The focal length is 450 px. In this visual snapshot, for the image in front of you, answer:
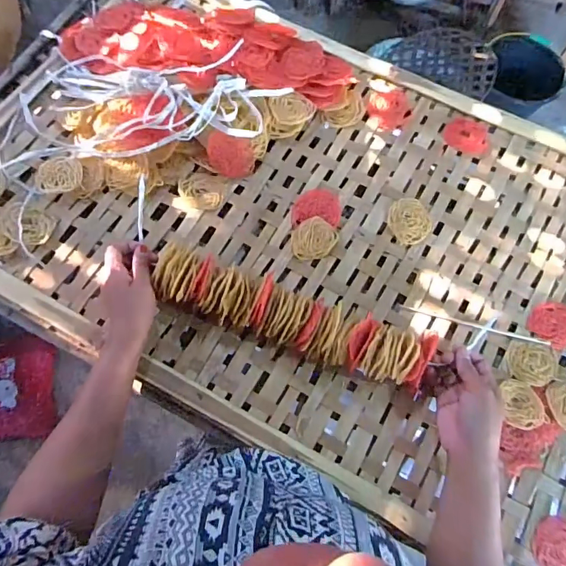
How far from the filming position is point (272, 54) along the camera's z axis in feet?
2.261

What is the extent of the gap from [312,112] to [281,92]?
0.180 ft

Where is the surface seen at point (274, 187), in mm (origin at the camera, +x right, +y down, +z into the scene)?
(-12, -141, 660)

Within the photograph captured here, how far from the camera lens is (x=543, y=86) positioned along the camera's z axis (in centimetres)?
163.5

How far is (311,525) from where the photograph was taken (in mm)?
370

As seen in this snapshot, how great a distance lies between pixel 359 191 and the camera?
25.96 inches

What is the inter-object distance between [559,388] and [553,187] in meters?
0.292

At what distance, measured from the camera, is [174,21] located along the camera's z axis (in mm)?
703

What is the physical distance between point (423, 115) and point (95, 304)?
0.559 m

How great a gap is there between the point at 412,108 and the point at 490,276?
0.290m

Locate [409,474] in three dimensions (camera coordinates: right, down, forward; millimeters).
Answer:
(151, 229, 533)

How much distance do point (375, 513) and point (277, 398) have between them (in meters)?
0.169

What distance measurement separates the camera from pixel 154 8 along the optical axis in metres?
0.728

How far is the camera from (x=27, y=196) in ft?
2.028

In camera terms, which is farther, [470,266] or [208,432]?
[470,266]

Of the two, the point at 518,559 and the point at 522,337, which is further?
the point at 522,337

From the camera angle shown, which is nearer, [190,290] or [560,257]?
[190,290]

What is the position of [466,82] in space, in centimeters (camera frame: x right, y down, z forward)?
(67.6, -73.9, 164.5)

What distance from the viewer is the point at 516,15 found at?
82.72 inches

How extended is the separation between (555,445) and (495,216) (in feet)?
1.019

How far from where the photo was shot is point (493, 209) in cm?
64.6

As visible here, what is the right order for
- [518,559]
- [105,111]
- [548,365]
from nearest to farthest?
[518,559]
[548,365]
[105,111]

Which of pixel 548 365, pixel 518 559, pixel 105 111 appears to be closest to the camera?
pixel 518 559
